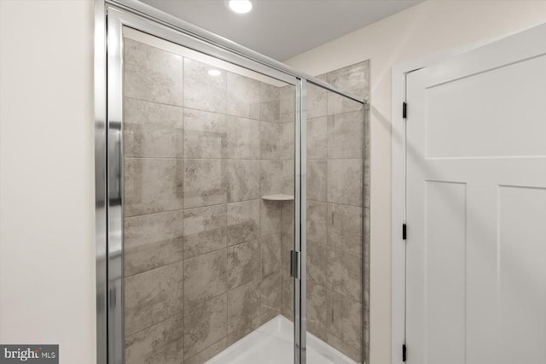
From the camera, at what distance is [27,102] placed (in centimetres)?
55

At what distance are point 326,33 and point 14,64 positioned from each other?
5.44 feet

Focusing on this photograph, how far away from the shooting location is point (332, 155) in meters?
1.44

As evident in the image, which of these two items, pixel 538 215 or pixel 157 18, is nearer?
pixel 157 18

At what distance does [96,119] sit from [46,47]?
0.17 metres

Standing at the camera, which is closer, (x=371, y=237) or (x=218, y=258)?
(x=218, y=258)

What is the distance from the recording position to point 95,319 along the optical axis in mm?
642

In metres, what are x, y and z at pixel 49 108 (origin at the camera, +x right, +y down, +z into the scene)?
(-0.51, -0.17, 0.58)

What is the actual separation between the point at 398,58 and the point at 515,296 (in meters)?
1.32

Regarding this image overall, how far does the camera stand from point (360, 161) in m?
1.65

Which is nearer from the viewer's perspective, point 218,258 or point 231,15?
point 218,258

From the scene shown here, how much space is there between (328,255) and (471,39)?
129 cm

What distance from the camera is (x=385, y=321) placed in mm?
1558

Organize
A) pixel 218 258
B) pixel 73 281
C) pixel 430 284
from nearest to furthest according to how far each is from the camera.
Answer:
pixel 73 281 → pixel 218 258 → pixel 430 284

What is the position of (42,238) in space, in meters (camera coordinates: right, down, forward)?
(-0.52, 0.13, 0.57)

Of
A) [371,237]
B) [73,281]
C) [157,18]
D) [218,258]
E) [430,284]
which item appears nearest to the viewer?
[73,281]

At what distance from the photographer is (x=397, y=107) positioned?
4.90 feet

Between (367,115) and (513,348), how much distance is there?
1.35 meters

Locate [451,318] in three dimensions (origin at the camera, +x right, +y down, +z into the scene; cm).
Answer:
(92, 70, 130)

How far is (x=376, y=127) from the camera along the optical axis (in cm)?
160

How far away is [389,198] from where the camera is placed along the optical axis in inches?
61.1

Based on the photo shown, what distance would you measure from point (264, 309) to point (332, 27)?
66.5 inches

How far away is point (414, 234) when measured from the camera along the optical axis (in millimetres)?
1439
